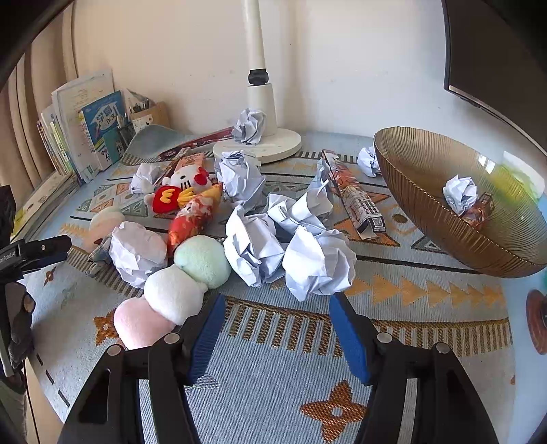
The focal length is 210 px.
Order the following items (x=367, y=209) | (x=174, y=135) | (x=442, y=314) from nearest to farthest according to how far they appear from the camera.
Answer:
(x=442, y=314), (x=367, y=209), (x=174, y=135)

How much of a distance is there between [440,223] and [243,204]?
17.6cm

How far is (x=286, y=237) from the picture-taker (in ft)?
0.499

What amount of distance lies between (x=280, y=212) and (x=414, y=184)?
0.101 metres

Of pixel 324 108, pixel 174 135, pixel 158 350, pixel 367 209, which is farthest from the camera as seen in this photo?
pixel 174 135

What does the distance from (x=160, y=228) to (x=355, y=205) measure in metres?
0.220

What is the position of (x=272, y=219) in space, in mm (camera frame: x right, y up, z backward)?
(-2, 16, -152)

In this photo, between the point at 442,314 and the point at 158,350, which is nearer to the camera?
the point at 158,350

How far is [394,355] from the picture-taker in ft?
0.201

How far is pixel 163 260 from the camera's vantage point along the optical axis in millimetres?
152

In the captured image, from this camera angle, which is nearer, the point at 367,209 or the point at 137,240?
the point at 137,240

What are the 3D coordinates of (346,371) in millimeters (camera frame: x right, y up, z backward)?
(46, -84, -113)

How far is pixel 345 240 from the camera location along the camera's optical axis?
0.479 feet

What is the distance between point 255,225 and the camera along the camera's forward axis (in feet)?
0.464

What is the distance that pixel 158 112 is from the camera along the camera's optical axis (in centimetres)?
37.4

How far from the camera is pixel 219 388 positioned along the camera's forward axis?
0.359 ft

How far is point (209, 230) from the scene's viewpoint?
0.213 meters

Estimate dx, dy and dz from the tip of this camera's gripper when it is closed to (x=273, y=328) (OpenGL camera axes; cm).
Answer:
(-0.3, -2.4, -0.9)

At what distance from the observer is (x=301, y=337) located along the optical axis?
133 millimetres

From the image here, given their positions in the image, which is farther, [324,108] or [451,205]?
[324,108]

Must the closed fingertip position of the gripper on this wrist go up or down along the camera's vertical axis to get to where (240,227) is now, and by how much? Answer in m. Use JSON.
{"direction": "up", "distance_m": 0.046}

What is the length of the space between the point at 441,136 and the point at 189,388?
436 millimetres

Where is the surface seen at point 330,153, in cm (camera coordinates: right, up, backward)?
(7.9, 12.9, -28.0)

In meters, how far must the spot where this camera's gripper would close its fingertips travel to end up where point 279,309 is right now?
0.023

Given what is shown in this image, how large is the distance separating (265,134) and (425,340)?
0.376 metres

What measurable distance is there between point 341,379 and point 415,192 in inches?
5.51

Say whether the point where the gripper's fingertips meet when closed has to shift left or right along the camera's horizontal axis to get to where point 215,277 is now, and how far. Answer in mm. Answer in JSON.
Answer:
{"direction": "left", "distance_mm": 45}
